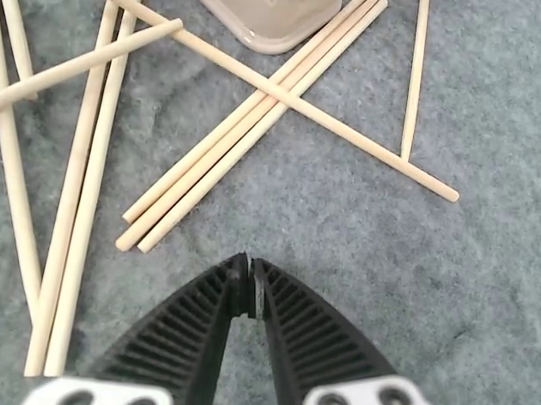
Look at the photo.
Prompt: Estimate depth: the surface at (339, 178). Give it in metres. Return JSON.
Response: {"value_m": 0.184}

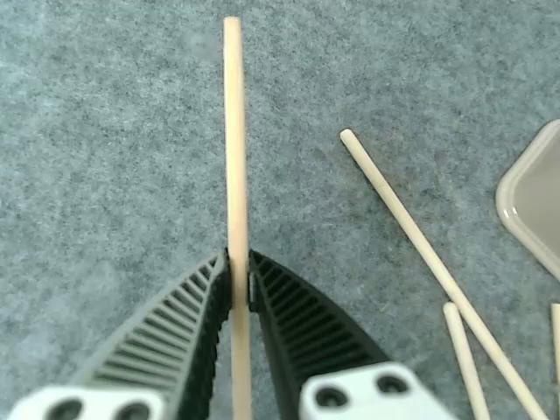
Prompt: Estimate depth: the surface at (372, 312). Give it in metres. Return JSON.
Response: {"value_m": 0.169}

